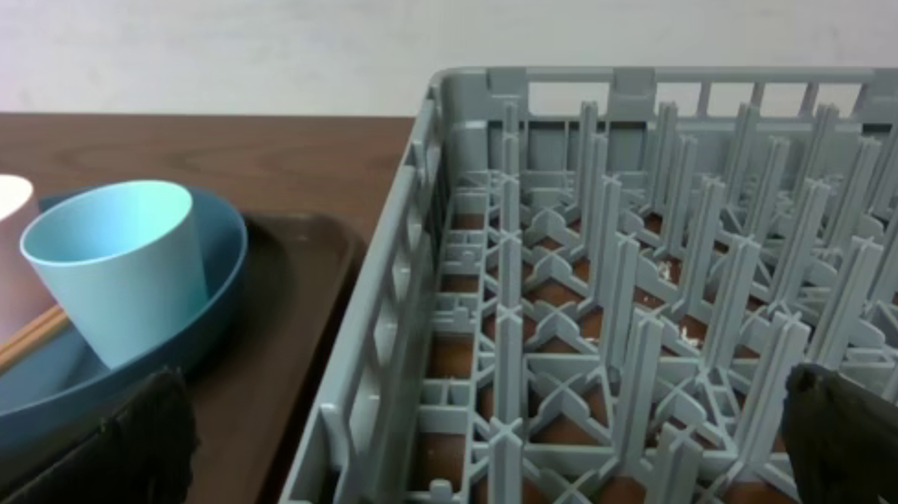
(1) To back the gripper away from the brown tray at pixel (256, 378) along the image's horizontal axis, should it move left or right?
Solution: right
(2) Compared with the plate at pixel (85, 385), which side is the brown tray at pixel (256, 378) on in the image, left or right?
Solution: right
(3) Would the gripper's fingertips be short of the plate at pixel (85, 385) after a 160 mm push forward?
Solution: no
